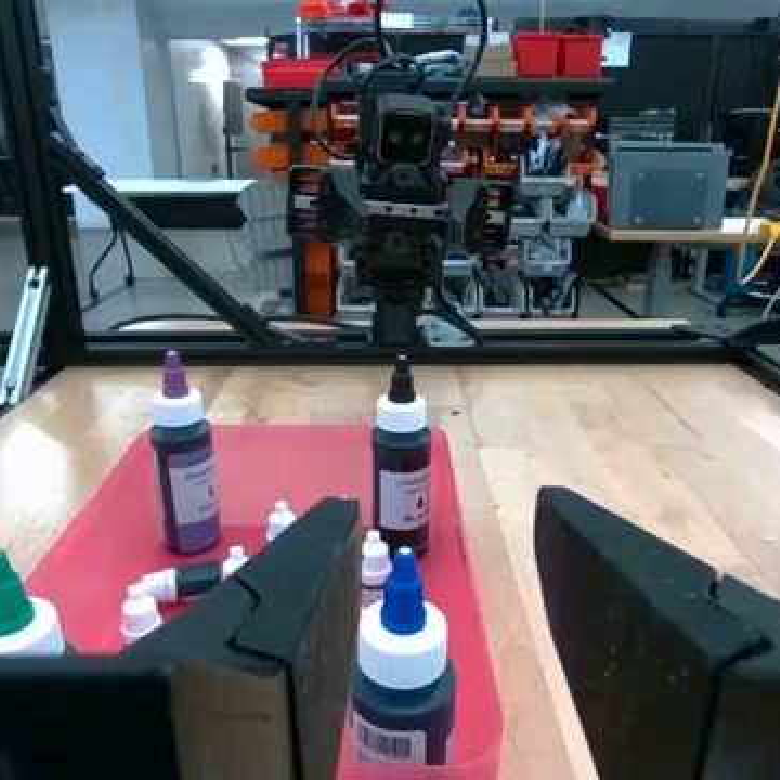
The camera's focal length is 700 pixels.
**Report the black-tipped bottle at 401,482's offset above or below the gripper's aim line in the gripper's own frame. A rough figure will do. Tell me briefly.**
The gripper should go 13 cm down.

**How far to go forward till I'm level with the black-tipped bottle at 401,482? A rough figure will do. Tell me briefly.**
About 26 cm, forward only.

